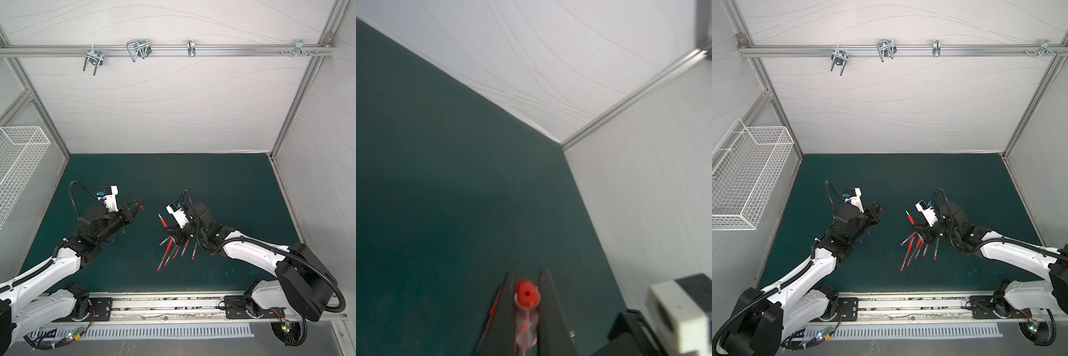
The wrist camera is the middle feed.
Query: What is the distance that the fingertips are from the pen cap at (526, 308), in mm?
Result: Around 22 mm to the pen cap at (526, 308).
